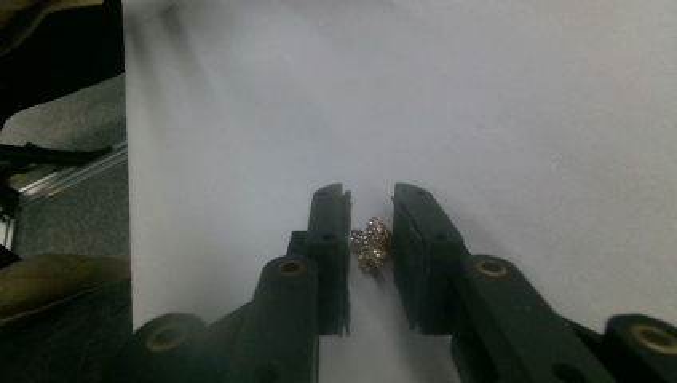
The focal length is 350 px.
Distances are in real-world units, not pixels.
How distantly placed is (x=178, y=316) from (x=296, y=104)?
0.384 ft

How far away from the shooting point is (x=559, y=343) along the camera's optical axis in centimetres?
4.9

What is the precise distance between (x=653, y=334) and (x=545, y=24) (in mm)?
144

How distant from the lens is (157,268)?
13.0cm

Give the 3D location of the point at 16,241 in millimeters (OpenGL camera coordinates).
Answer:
(-1006, -159, -1080)

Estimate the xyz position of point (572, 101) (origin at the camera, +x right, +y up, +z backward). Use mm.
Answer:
(87, 34, -128)

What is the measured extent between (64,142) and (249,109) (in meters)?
1.474

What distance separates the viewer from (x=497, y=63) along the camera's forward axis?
147 mm

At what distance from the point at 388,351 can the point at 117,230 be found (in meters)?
1.123

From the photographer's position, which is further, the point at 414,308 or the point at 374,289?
the point at 374,289

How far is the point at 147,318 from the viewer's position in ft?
0.395

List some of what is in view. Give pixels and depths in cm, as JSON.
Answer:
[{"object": "small jewelled trinket", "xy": [371, 243], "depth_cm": 9.4}]

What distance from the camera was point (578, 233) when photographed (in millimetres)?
103

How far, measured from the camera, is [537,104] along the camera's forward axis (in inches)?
5.16

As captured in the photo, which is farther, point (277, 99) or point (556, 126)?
point (277, 99)

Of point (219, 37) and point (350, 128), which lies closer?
point (350, 128)

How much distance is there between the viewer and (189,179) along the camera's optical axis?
15.1 cm

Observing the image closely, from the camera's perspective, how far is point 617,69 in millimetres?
132
